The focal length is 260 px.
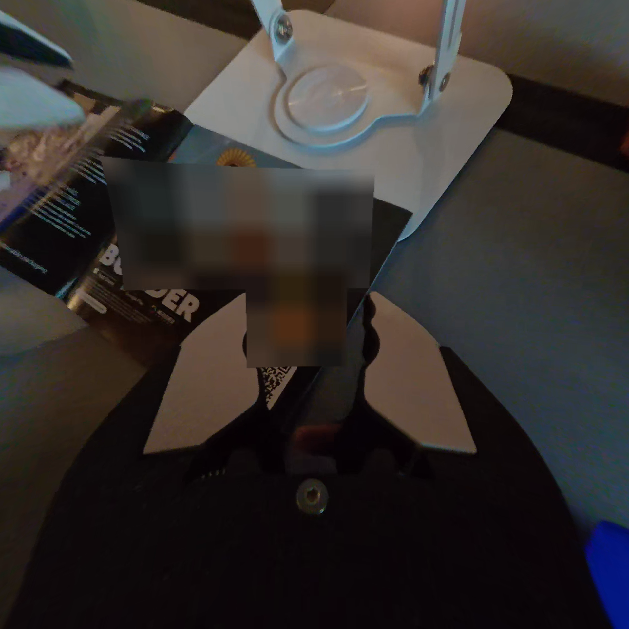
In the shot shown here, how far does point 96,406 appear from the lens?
172mm

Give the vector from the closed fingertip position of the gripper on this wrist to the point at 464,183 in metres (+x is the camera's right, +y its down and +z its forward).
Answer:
(0.099, -0.075, 0.029)

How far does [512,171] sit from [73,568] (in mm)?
248

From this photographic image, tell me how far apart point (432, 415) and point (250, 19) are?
1.217ft

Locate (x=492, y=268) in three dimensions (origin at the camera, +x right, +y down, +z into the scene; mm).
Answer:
(105, -27, 155)

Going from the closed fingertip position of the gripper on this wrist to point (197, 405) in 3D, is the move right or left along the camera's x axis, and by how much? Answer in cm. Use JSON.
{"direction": "left", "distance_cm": 3.0}

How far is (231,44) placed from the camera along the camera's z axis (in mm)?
248

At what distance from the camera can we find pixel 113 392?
17.2 centimetres

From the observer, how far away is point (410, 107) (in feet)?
0.61

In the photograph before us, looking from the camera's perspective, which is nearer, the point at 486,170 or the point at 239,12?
the point at 486,170

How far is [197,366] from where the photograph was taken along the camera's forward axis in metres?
0.08

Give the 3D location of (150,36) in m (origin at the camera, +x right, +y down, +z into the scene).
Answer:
(-0.168, -0.286, 0.271)

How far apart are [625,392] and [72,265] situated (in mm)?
352

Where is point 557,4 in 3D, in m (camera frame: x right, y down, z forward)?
(0.184, -0.234, 0.199)

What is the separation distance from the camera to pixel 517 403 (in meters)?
0.14

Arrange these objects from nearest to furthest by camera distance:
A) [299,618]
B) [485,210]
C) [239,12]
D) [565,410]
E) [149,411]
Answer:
[299,618]
[149,411]
[565,410]
[485,210]
[239,12]

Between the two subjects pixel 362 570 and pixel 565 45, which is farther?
pixel 565 45

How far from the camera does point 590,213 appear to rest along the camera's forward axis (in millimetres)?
155

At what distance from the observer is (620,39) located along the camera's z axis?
0.18 metres

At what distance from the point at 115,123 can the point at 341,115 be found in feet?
0.65

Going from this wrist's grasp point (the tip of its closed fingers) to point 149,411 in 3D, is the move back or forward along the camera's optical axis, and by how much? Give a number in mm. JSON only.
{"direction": "back", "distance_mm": 75}

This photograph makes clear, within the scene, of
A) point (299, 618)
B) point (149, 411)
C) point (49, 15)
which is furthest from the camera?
point (49, 15)

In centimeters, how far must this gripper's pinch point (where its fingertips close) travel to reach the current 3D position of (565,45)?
26.0

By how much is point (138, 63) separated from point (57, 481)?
1.205 feet

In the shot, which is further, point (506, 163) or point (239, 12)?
point (239, 12)

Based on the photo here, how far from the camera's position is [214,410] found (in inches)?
2.72

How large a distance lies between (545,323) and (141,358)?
0.24 m
